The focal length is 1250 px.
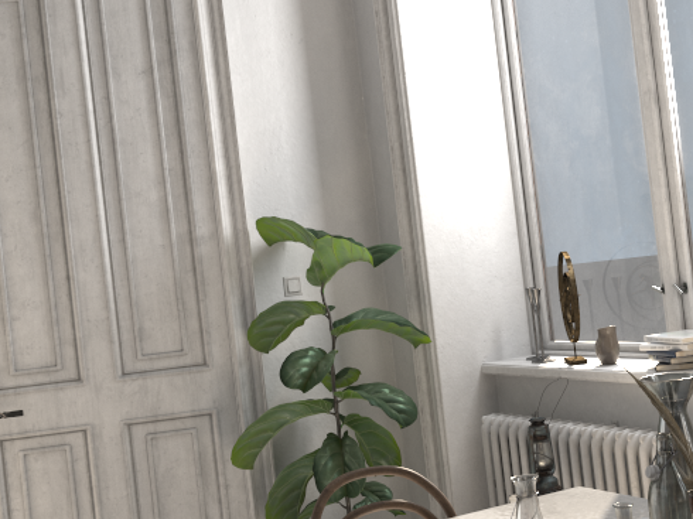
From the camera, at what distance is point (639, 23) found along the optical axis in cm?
442

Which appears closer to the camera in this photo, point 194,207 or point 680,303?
point 680,303

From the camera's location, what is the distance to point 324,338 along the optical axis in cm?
521

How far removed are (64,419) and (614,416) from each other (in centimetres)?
212

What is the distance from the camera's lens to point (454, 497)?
503 cm

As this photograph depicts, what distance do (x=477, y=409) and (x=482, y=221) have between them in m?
0.77

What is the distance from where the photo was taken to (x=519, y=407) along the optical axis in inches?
198

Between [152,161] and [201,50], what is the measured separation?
0.49 meters

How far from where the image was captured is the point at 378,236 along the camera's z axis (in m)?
5.35

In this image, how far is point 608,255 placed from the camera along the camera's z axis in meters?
4.79

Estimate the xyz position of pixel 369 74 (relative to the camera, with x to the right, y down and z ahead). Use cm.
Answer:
(10, -78, 527)

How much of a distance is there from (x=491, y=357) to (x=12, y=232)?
198 centimetres

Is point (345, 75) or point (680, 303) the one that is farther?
point (345, 75)

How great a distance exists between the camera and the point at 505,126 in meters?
5.22

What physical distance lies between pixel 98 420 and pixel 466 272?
1.57 metres

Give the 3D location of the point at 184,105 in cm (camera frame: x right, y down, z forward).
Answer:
(-64, -62, 502)

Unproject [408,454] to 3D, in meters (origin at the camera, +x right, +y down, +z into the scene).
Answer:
(0.26, 0.82, 5.33)

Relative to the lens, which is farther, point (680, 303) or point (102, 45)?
point (102, 45)

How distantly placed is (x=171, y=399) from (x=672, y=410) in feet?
9.82

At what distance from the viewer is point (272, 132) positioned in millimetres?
5141

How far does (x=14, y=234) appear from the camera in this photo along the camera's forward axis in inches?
197
